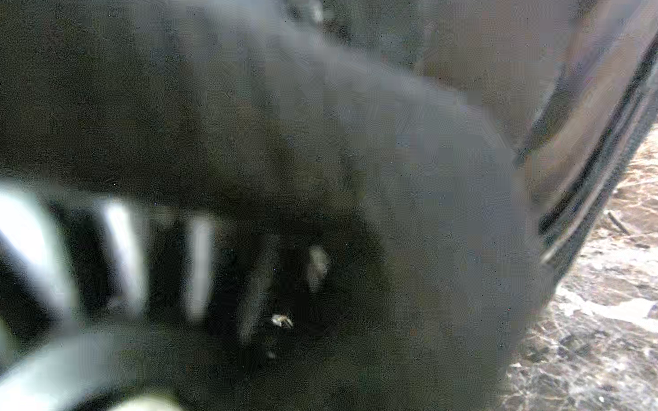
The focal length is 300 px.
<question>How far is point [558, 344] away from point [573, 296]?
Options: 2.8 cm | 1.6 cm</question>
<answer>2.8 cm</answer>
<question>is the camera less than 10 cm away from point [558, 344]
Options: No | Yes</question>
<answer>No</answer>
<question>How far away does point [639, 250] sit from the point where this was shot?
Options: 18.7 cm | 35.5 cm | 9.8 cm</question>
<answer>18.7 cm</answer>
